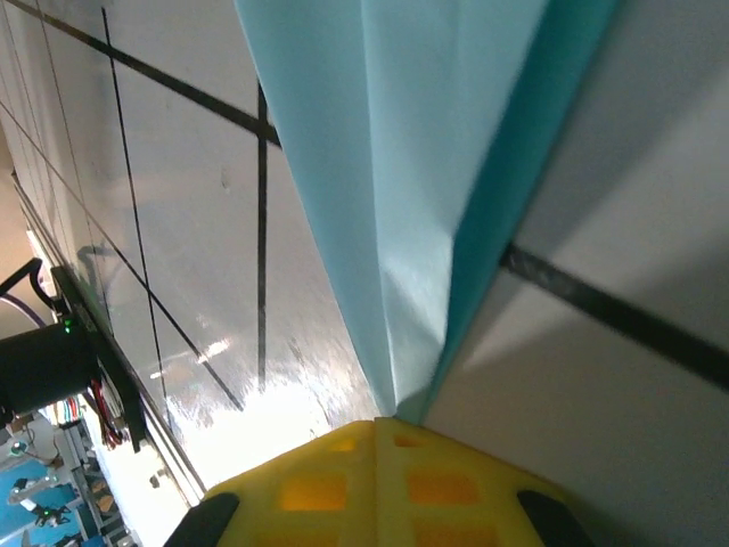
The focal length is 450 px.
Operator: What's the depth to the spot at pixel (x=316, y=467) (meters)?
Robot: approx. 0.071 m
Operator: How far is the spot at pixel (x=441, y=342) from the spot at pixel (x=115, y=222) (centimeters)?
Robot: approx. 20.1 cm
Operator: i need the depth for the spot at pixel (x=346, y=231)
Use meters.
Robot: approx. 0.084 m
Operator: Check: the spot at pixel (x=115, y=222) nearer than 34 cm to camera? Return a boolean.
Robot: true
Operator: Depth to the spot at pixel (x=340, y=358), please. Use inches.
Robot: approx. 3.9 in
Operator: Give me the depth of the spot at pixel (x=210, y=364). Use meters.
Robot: approx. 0.170 m
